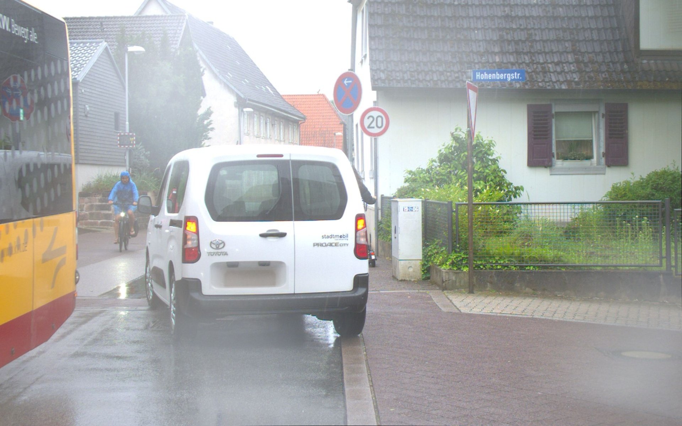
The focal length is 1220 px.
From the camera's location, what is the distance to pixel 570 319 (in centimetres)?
1327

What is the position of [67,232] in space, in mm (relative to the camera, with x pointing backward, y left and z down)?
(-9202, 2052, 181)

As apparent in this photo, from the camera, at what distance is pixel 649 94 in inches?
954

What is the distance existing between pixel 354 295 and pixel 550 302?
437 centimetres

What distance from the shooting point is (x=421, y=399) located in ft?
27.9

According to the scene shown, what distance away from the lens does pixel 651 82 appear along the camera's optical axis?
2441 cm

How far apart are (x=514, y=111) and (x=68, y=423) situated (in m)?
18.1

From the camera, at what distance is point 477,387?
9.09 m

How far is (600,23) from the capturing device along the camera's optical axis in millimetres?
25575

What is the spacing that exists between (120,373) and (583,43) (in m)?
17.4

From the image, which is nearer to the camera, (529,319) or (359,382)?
(359,382)

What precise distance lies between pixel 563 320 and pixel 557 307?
2.76ft

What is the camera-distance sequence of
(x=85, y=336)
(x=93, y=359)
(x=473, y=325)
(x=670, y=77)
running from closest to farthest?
(x=93, y=359)
(x=85, y=336)
(x=473, y=325)
(x=670, y=77)

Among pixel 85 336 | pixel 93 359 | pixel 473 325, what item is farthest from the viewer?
pixel 473 325

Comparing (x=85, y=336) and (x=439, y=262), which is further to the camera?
(x=439, y=262)

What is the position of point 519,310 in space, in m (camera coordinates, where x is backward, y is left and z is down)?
(-13.70, -2.03, 1.14)

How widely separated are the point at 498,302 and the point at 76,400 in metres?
7.00

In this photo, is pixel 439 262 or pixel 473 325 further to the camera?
pixel 439 262

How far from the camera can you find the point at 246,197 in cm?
1056

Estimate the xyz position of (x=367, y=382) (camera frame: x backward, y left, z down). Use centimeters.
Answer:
(-913, -22, 129)

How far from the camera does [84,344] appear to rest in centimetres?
1078

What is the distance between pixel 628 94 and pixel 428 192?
19.9 feet

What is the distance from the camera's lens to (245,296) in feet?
34.5
